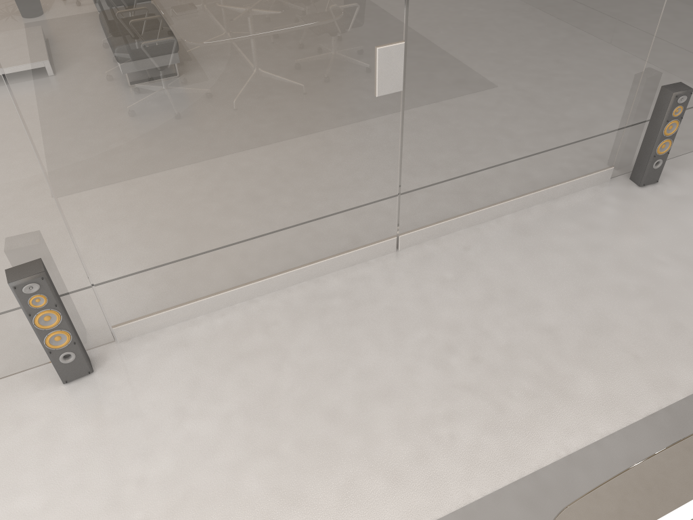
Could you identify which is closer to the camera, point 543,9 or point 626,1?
point 543,9

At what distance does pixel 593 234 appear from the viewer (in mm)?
3820

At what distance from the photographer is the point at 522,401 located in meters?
2.90

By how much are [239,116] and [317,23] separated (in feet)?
1.75

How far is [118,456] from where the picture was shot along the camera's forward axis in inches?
107

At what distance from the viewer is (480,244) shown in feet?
12.4

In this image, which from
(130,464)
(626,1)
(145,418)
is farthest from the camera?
(626,1)

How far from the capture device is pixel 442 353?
3132 millimetres

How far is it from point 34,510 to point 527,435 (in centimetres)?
218

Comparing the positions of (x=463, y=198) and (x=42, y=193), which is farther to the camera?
(x=463, y=198)

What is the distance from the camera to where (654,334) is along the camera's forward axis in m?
3.19

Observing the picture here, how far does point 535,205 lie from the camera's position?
4.06 m

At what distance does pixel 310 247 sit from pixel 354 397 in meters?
0.92

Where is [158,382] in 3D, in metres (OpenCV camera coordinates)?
(-0.95, 0.62, 3.04)

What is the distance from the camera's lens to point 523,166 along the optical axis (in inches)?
149

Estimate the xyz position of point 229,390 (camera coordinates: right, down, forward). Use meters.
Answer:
(-0.58, 0.65, 2.99)

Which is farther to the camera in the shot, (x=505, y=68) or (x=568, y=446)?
(x=505, y=68)

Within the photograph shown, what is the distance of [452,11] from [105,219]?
1.91 meters

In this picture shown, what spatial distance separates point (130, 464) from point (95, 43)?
1794 mm

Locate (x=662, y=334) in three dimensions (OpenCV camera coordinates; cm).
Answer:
(168, 40, 319)

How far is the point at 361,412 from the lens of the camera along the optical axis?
9.43 feet

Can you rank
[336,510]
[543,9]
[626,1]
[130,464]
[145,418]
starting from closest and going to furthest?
[336,510] < [130,464] < [145,418] < [543,9] < [626,1]

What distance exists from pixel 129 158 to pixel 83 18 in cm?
61
